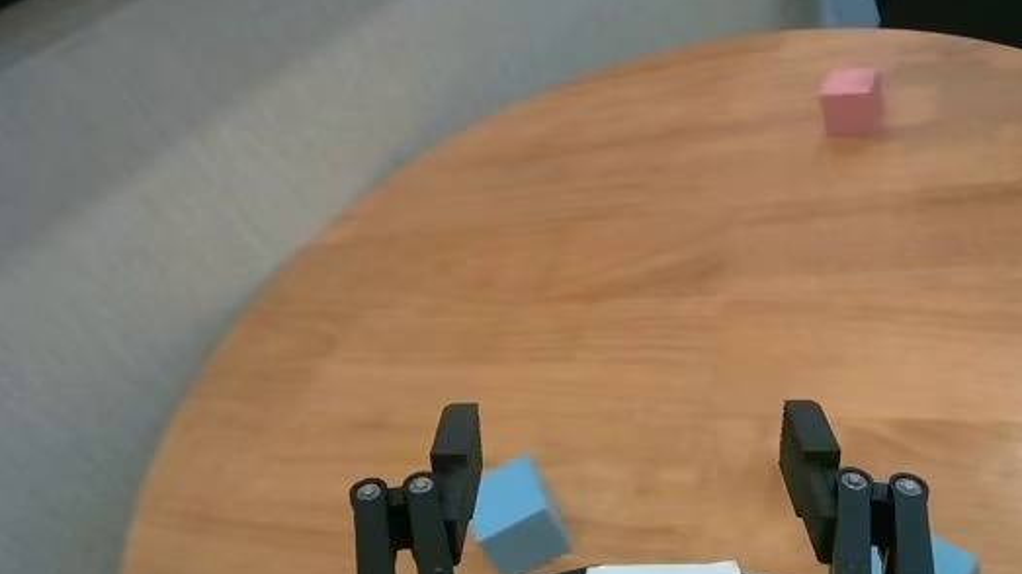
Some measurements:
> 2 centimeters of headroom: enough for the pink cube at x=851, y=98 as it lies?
no
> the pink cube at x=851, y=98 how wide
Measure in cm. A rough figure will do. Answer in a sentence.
The width across the pink cube at x=851, y=98 works out to 4 centimeters.
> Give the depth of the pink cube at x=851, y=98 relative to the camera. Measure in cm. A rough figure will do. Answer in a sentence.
The estimated depth of the pink cube at x=851, y=98 from the camera is 46 centimeters.
